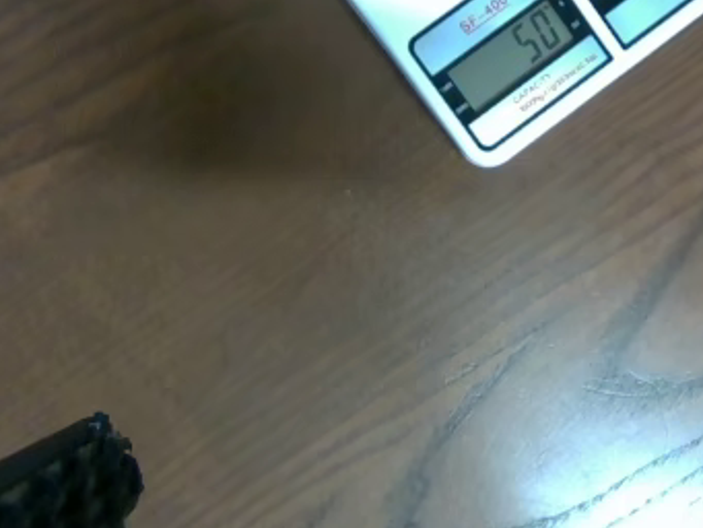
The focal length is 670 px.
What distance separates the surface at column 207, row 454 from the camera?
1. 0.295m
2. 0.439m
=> 1
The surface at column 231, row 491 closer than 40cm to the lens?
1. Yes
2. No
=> 1
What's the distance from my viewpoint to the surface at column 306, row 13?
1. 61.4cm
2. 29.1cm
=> 2
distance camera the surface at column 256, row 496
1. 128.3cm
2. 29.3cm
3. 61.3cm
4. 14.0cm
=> 2
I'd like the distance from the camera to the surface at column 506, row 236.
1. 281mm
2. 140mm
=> 1
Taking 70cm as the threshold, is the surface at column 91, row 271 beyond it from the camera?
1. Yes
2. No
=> 2
